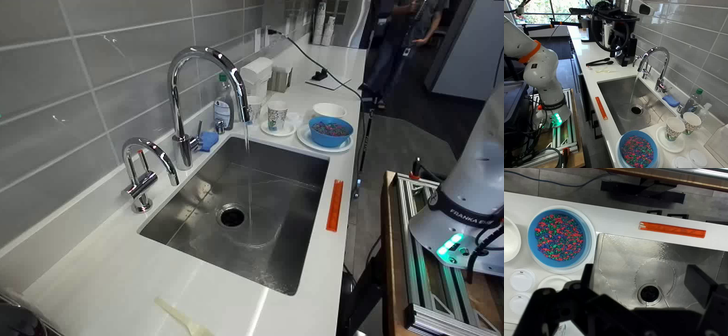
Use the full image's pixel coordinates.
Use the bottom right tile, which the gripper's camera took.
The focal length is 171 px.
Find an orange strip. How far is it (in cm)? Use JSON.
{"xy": [673, 230], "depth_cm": 57.7}
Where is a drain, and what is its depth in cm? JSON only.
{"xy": [649, 294], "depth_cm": 81.0}
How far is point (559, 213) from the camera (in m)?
0.538
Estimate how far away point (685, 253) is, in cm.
76.0
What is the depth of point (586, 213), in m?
0.570
